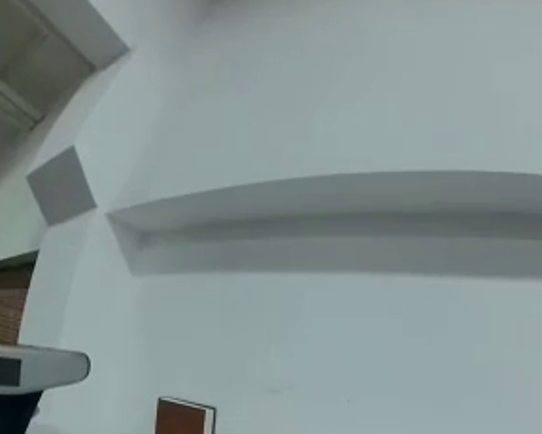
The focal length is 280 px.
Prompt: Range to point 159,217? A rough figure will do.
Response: About 35 inches from the camera.

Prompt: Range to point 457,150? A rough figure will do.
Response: About 19 inches from the camera.

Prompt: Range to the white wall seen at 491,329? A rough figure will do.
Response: About 16 inches from the camera.

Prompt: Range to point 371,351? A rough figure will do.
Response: About 20 inches from the camera.

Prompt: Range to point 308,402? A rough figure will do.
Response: About 20 inches from the camera.

